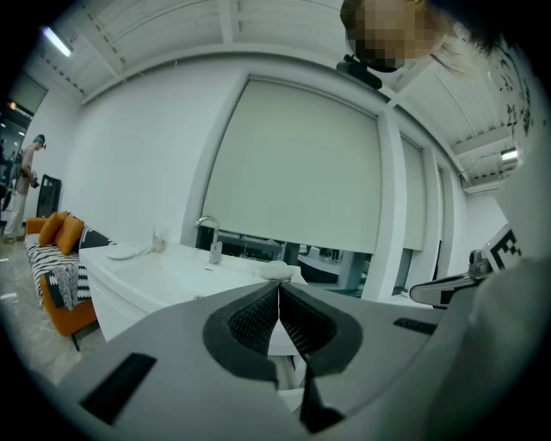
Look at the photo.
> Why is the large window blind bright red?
It is not red; it is pale.
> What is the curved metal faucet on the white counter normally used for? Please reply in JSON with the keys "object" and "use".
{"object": "faucet", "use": "dispensing water"}
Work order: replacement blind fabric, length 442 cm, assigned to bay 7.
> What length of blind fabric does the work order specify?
The work order specifies a length of 442 cm.
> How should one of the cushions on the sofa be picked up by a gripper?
Pinch a corner or edge gently.
> Work out how far the wide pale blind near 293,164 is from pixel 330,281. (Unit: m) Leave out the unit.
1.459
> Which object lies further away from the lens, pixel 348,161 or pixel 330,281?
pixel 330,281
